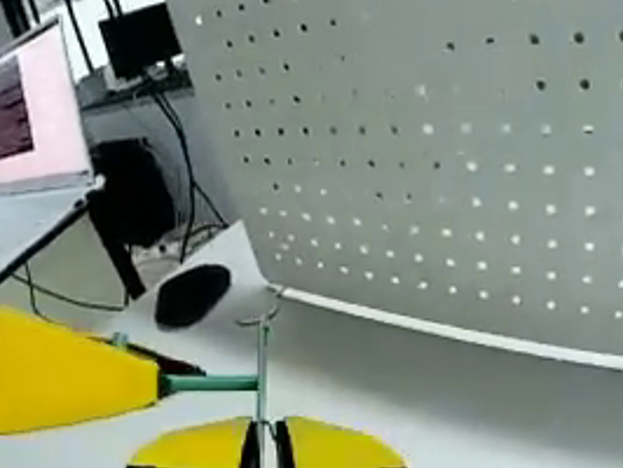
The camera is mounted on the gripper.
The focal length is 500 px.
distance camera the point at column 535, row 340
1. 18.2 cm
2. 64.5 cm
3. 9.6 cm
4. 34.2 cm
4
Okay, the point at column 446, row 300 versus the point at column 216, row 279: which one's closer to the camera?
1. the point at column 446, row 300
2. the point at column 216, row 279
1
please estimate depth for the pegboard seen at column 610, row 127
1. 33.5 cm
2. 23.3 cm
2
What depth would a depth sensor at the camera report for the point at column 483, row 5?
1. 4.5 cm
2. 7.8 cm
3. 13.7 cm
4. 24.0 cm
4
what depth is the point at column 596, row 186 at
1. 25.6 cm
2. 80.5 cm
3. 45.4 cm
1
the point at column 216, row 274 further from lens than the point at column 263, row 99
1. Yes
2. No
1
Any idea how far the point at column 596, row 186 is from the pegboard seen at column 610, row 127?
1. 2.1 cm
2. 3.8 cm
2
